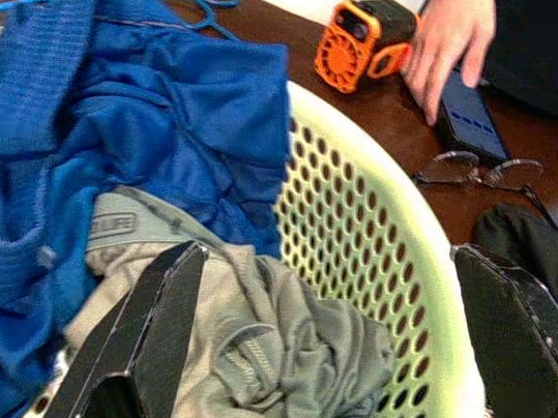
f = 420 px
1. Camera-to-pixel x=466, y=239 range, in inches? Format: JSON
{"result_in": 14.1}
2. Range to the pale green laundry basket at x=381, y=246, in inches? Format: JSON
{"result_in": 9.1}
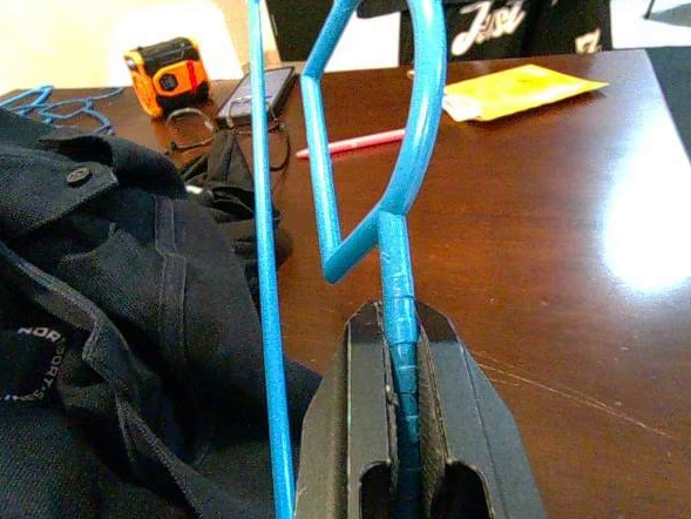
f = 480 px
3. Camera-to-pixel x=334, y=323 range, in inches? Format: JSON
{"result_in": 11.0}
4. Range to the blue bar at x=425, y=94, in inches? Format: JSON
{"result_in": 3.7}
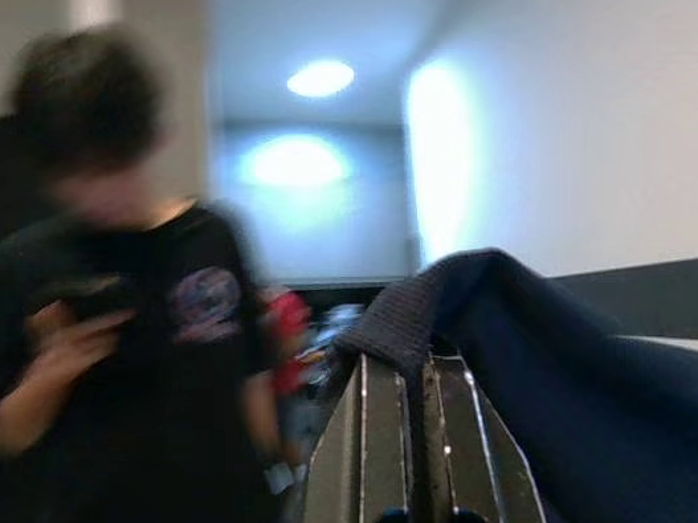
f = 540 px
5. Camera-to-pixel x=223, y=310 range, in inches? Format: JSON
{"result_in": 36.4}
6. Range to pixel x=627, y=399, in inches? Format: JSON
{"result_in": 3.6}
